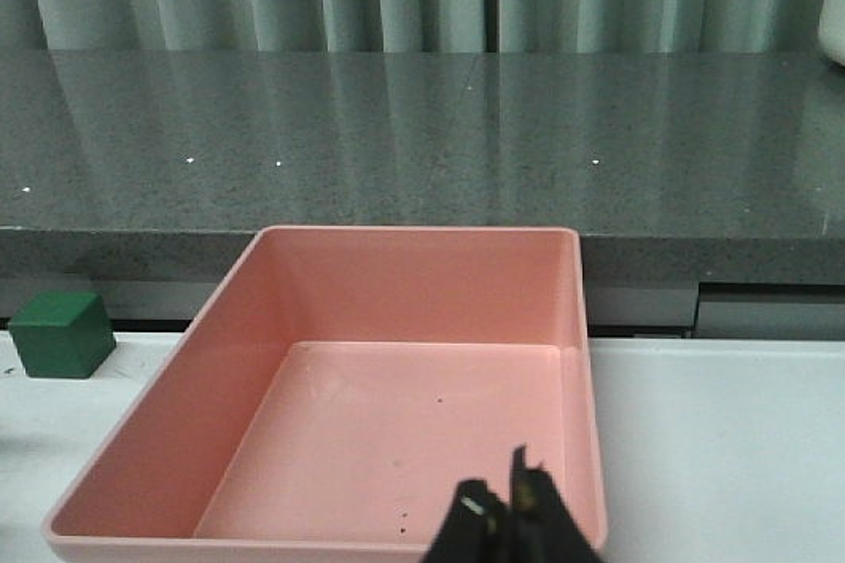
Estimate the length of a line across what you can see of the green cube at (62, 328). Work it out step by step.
Physical size ≈ 6.7 cm
Endpoints: (62, 291), (62, 377)
Size in the image = 377 - 291 = 86 px
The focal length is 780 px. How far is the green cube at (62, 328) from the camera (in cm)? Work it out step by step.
Distance from the camera = focal length * physical size / size in the image = 780 * 6.7 / 86 = 60.8 cm
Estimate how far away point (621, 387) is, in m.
0.583
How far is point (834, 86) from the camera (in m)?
0.934
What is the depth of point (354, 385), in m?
0.584
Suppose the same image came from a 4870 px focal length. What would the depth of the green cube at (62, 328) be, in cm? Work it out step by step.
Distance from the camera = focal length * physical size / size in the image = 4870 * 6.7 / 86 = 379.4 cm
